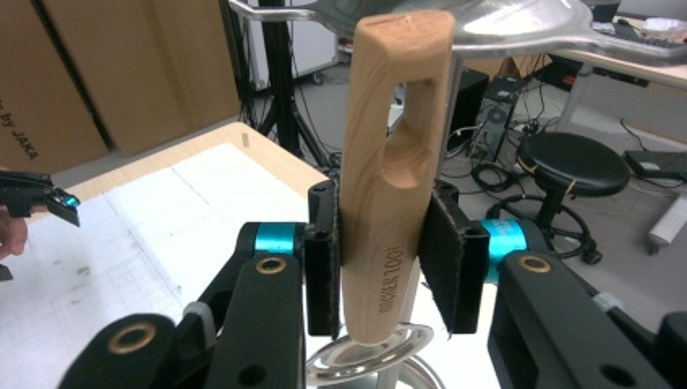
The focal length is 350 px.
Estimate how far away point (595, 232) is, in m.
1.447
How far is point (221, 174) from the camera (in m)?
0.698
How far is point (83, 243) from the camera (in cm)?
56.0
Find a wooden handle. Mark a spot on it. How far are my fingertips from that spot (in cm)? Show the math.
Where the fingertips would meet: pixel (370, 214), depth ≈ 11.2 cm
Wooden handle: pixel (404, 41), depth ≈ 6.7 cm
Ahead = object depth - fingertip depth = 6.7 - 11.2 = -4.5 cm
Right of the fingertips ≈ 0.3 cm
Down from the fingertips ≈ -3.6 cm
Distance = √(ahead² + right² + down²) = √((-4.5)² + 0.3² + (-3.6)²) = 5.8 cm
